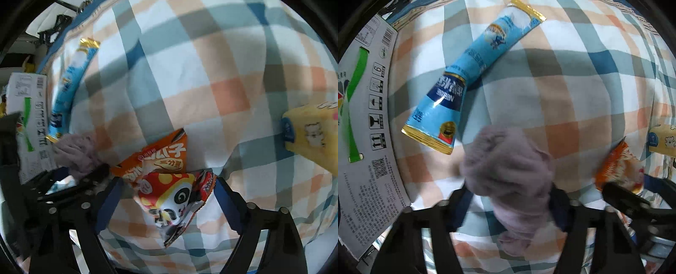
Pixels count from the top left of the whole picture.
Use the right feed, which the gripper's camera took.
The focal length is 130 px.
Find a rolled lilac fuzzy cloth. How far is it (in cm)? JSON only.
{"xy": [507, 169], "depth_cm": 8.0}
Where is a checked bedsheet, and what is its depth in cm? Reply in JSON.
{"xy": [570, 95], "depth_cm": 9.8}
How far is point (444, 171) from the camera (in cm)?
10.5
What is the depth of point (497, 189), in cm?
8.1
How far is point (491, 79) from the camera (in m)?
0.096
